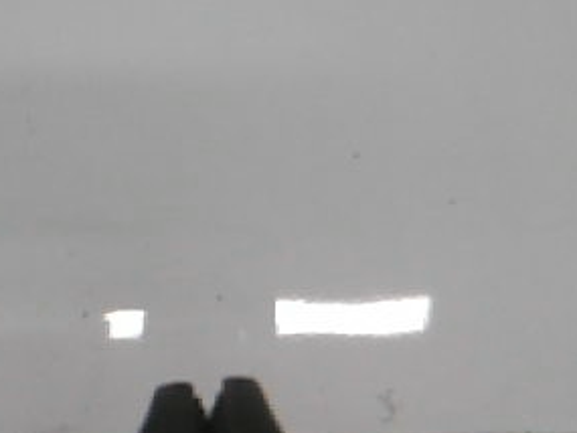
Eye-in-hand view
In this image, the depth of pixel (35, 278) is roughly 6 in.
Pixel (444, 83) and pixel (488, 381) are 2 in apart.
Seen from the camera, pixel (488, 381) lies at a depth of 7 in.
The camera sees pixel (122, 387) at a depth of 6 in.
